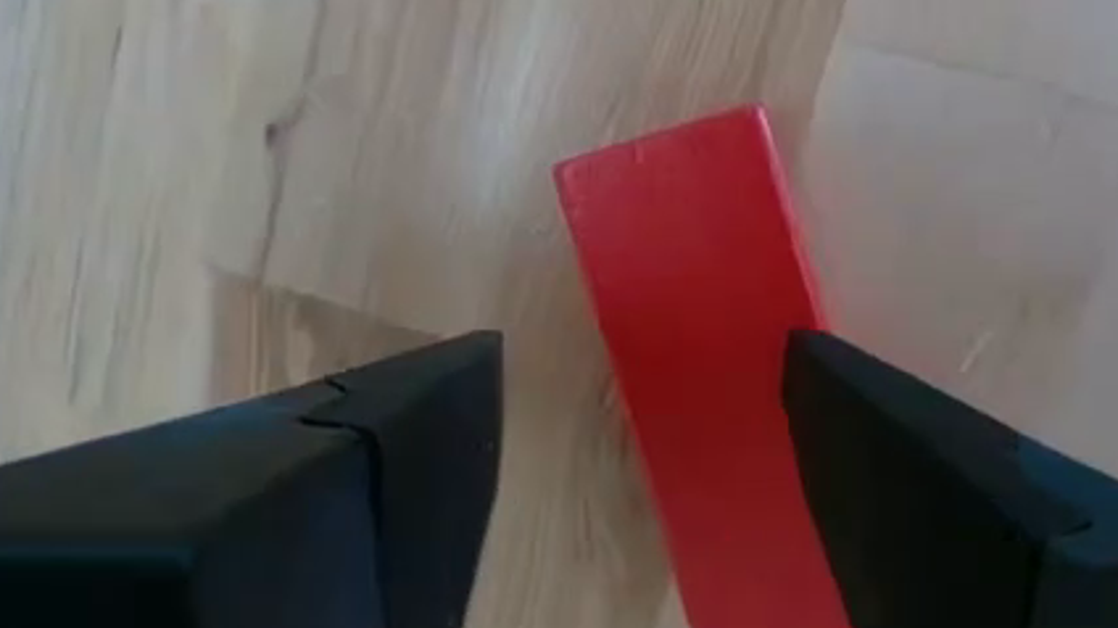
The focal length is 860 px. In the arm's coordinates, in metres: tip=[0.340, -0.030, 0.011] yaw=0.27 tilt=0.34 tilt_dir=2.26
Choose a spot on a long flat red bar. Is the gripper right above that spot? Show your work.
Long flat red bar: at (715, 373)
Spot straight below the gripper: (645, 366)
Gap right in the picture ~ 0.009 m
Gap up in the picture ~ 0.000 m
Picture right, in the arm's axes = (cos(yaw), sin(yaw)) = (cos(0.27), sin(0.27)) = (0.964, 0.267)
Picture up, in the arm's axes = (-sin(yaw), cos(yaw)) = (-0.267, 0.964)
Move = gap right * picture right + gap up * picture up = 0.009 * (0.964, 0.267) + 0.000 * (-0.267, 0.964) = (0.009, 0.002) m
Target = tip + move = (0.340, -0.030) + (0.009, 0.002) = (0.349, -0.028) m
Distance to move = sqrt(0.009**2 + 0.002**2) = 0.009 m
Lined up (within 0.02 m)? 0.009 < 0.02, so yes
